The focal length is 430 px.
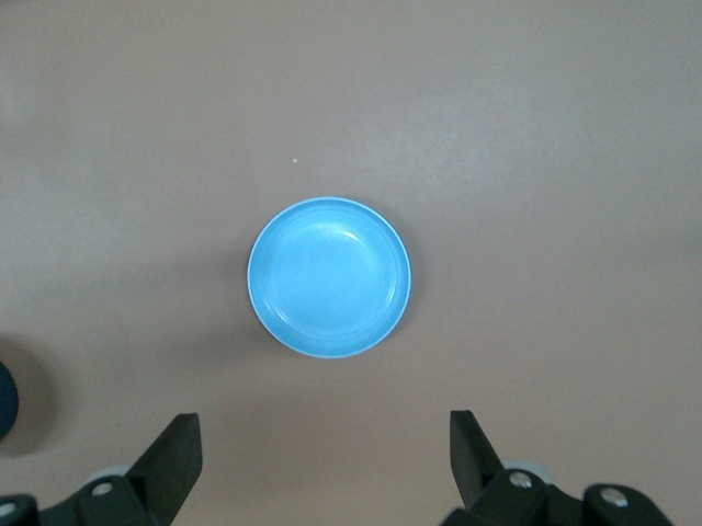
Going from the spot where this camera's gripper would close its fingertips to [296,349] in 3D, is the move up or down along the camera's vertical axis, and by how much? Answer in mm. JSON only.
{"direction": "down", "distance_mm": 45}

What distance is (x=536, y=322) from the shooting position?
0.539 metres

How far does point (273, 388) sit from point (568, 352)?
1.267 feet

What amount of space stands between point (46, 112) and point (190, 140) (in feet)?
0.587

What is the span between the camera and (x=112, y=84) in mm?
506

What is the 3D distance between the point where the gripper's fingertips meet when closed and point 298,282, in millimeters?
369

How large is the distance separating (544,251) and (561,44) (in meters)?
0.244

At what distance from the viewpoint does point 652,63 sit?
1.614ft

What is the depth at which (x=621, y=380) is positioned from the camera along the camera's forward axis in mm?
549

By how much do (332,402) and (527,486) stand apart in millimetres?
482

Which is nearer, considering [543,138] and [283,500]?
[543,138]

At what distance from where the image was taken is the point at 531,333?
1.777 ft

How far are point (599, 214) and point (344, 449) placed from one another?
44.5cm

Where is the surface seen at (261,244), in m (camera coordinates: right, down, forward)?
(-0.111, -0.024, 0.512)

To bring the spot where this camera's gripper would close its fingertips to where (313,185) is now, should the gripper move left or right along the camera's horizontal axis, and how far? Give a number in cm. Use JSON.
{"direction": "left", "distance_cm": 3.9}

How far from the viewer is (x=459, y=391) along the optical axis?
554 millimetres

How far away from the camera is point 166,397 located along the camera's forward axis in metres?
0.563

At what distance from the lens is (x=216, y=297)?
542 millimetres

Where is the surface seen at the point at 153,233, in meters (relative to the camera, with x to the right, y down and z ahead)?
(-0.252, -0.039, 0.532)

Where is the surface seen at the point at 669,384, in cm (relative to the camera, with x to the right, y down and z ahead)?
(41.2, 15.6, 54.8)

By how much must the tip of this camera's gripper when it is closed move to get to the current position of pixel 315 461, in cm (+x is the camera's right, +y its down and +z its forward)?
(-4.1, 20.7, 40.8)

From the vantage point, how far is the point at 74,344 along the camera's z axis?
0.555 m

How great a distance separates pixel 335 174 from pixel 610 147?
0.333 m

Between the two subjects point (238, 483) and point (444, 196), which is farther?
point (238, 483)

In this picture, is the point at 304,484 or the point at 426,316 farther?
the point at 304,484
